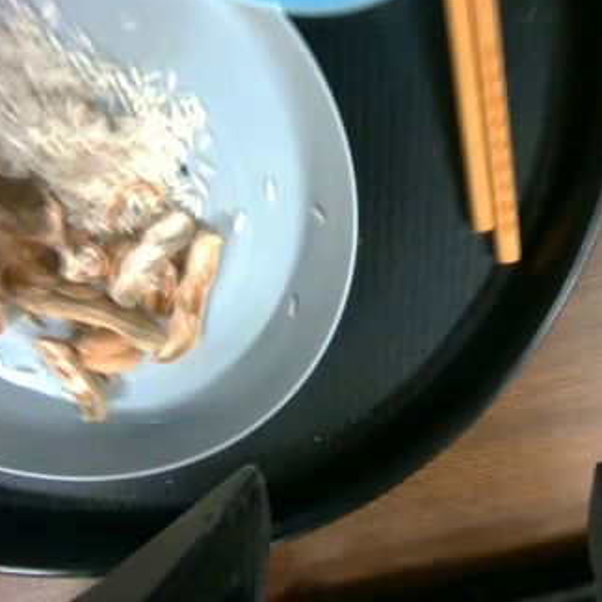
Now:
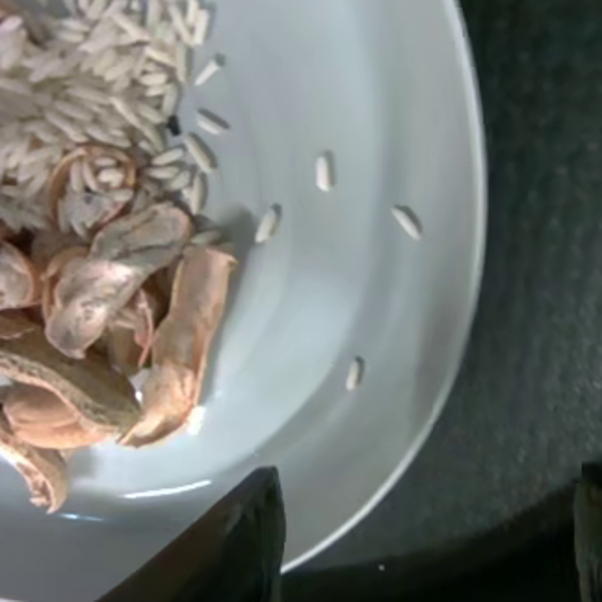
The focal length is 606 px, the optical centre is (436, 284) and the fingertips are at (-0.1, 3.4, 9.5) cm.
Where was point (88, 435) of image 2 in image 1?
[130, 359]
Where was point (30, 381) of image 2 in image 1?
[99, 324]
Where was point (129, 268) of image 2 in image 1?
[161, 250]
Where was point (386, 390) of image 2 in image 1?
[313, 314]
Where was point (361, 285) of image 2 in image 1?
[293, 253]
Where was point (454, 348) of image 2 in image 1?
[349, 278]
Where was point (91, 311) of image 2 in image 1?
[139, 277]
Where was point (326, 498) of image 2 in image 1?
[277, 385]
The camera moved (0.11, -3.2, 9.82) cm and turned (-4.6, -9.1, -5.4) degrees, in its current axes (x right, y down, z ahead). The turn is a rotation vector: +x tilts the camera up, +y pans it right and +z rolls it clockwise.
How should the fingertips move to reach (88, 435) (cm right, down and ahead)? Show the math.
Same point in image 1: (130, 359)
Lens distortion: small
With the camera's turn undone = (130, 359) rotated by (4.6, 9.1, 5.4) degrees = (241, 284)
Shift in x = 241 - 88 = 153 px
Pixels from centre = 241 - 436 = -195 px
Depth = (focal length * move right - pixels from centre * move ahead) / shift = (606 * 0.11 - (-195) * 9.82) / 153 = (66.66 - (-1914.9)) / 153 = 1981.56 / 153 = 13.0 cm
Right of the camera = (x - centre x) * depth / focal length = (88 - 436) * 13.0 / 606 = -7.5 cm
Down from the camera = (y - centre y) * depth / focal length = (435 - 284) * 13.0 / 606 = 3.2 cm
Offset = (right, down, depth) - fingertips = (-7.5, 3.2, 13.0) - (-0.1, 3.4, 9.5) = (-7.4, -0.2, 3.5) cm
Between the fingers? no
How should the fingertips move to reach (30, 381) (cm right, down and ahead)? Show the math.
Same point in image 1: (99, 324)
Lens distortion: small
With the camera's turn undone = (99, 324) rotated by (4.6, 9.1, 5.4) degrees = (216, 249)
Shift in x = 216 - 30 = 186 px
Pixels from centre = 216 - 436 = -220 px
Depth = (focal length * move right - pixels from centre * move ahead) / shift = (606 * 0.11 - (-220) * 9.82) / 186 = (66.66 - (-2160.4)) / 186 = 2227.06 / 186 = 12.0 cm
Right of the camera = (x - centre x) * depth / focal length = (30 - 436) * 12.0 / 606 = -8.0 cm
Down from the camera = (y - centre y) * depth / focal length = (381 - 284) * 12.0 / 606 = 1.9 cm
Offset = (right, down, depth) - fingertips = (-8.0, 1.9, 12.0) - (-0.1, 3.4, 9.5) = (-7.9, -1.5, 2.5) cm
Between the fingers? no
